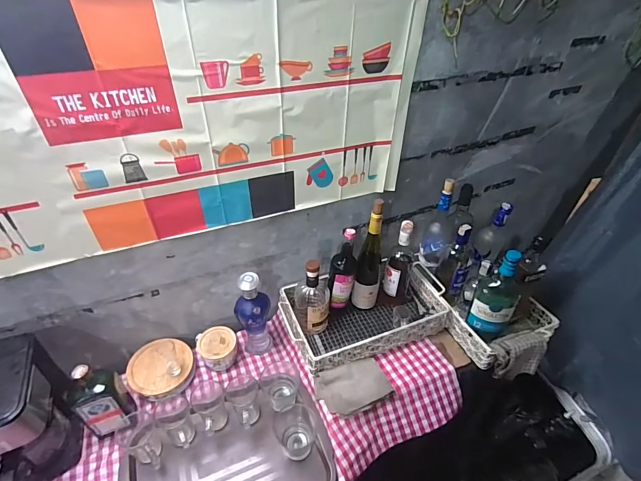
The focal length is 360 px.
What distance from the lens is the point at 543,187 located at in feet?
4.05

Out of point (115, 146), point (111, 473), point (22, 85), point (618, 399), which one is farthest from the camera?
point (618, 399)

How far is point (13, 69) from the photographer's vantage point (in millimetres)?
513

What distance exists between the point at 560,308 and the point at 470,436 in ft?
2.06

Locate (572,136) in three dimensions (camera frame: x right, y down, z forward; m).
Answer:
(0.780, -0.320, 1.119)

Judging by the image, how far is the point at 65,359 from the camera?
2.728 ft

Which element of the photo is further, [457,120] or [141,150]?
[457,120]

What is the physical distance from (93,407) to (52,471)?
170 mm

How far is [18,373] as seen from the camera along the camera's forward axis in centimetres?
63.9

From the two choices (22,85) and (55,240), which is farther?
(55,240)

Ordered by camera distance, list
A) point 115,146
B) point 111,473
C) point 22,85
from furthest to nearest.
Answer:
point 111,473, point 115,146, point 22,85

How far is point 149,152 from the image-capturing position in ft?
2.15

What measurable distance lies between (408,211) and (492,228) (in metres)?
0.22

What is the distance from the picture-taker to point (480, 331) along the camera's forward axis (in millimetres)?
916

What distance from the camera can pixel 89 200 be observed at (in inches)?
26.09

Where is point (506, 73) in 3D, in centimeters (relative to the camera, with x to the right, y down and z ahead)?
(45.2, -40.4, 88.4)

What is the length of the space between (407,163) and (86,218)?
0.73 m

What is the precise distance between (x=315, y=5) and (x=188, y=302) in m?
0.71

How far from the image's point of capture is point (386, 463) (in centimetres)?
127.3

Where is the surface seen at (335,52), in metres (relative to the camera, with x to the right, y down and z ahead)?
(0.028, -0.356, 0.687)

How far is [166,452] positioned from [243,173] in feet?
2.10

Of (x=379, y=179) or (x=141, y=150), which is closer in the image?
(x=141, y=150)

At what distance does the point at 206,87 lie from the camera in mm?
635
